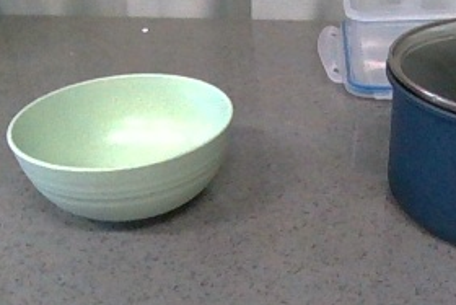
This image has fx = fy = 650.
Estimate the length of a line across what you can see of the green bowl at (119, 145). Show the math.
True size ~ 11.4 cm
Edge pixels: (16, 158), (226, 139)
Size in pixels = sqrt((226 - 16)**2 + (158 - 139)**2) = 211 px
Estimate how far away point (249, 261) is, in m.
0.355
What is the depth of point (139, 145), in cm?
44.9
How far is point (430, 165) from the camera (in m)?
0.352
